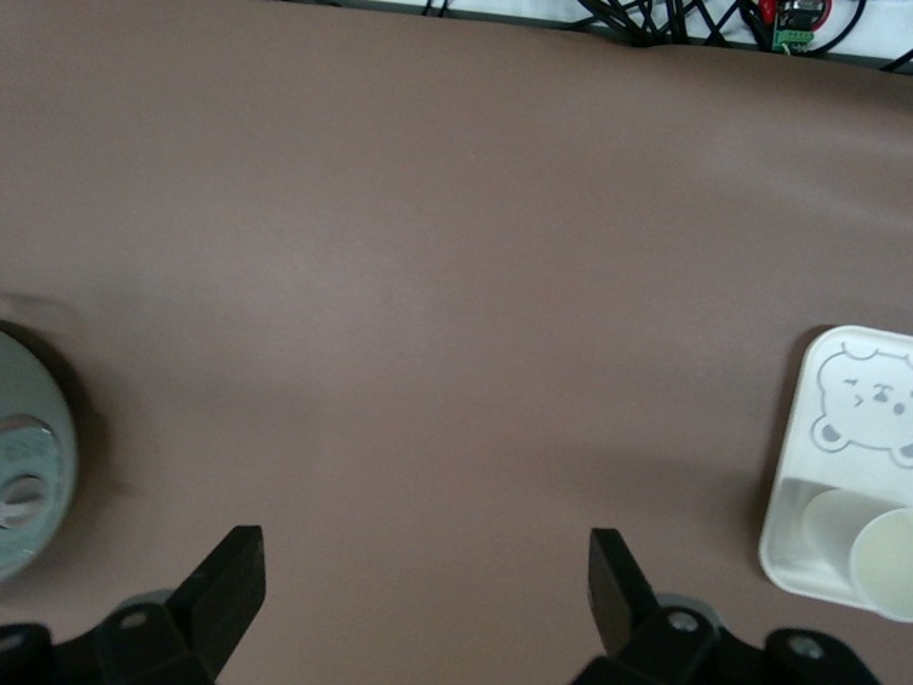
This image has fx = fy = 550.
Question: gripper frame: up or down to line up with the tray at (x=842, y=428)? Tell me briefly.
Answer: It's down.

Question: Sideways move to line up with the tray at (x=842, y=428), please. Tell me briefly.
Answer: Estimate: 12.6 in to the right.

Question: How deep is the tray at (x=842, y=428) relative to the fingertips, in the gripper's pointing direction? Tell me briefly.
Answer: About 11.0 in.

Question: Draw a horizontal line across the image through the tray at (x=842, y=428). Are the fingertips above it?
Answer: No.

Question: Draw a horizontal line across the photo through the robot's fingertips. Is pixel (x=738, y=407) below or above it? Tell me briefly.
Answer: In the photo, pixel (x=738, y=407) is above the robot's fingertips.

